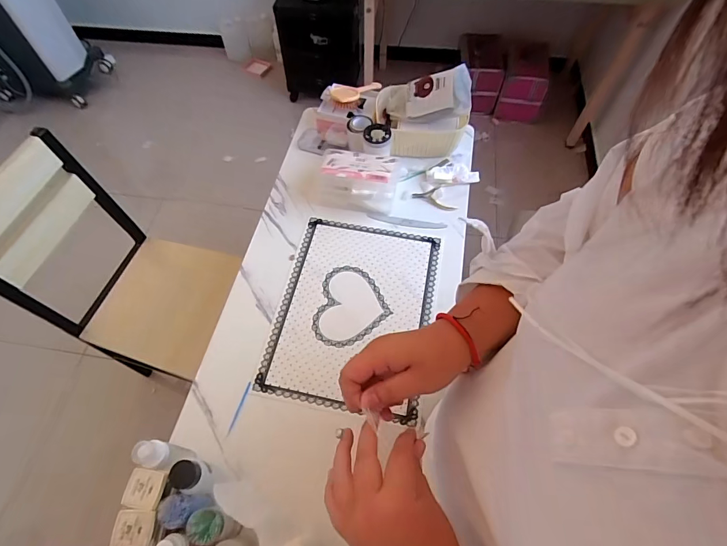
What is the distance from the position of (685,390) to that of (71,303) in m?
1.253

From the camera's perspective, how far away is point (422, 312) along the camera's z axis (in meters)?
0.744

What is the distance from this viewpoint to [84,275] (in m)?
1.051

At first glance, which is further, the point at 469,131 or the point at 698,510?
the point at 469,131

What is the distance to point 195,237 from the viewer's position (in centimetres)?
172.9

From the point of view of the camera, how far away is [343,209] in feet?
2.841

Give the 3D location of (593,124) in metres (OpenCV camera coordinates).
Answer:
(1.056, -0.685, 1.851)

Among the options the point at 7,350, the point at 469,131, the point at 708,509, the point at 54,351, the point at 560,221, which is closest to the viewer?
the point at 708,509

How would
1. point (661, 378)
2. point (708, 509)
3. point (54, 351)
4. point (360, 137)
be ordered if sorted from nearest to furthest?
point (708, 509) < point (661, 378) < point (360, 137) < point (54, 351)

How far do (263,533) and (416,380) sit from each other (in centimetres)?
30.0

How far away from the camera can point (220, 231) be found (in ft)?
5.763

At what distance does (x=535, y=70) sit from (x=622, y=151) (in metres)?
2.119

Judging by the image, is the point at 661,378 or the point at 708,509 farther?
the point at 661,378

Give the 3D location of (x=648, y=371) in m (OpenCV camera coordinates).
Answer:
(0.144, 0.050, 0.201)

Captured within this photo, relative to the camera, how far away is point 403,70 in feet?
7.789

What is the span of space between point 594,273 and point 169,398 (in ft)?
5.312

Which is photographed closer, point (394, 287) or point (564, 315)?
point (564, 315)

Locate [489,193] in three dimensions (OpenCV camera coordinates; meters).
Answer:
(0.583, -0.368, 1.835)

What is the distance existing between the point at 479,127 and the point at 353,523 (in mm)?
2066

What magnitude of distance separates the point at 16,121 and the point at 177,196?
3.002 feet

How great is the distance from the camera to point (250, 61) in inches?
96.98

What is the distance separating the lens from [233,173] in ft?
6.752

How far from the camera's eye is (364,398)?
36.7 cm
